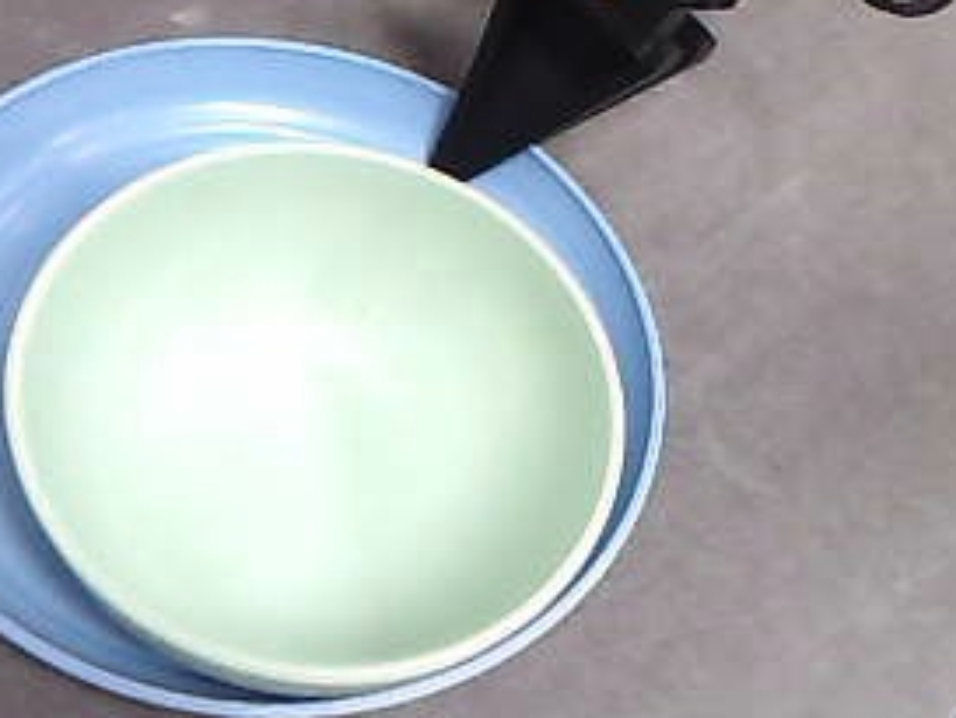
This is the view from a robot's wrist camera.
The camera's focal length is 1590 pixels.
Operator: Compute the depth of the green bowl in camera coordinates. A rough figure will do.
Robot: 42 cm
Operator: The green bowl: how wide? A rough figure will do.
Robot: 14 cm
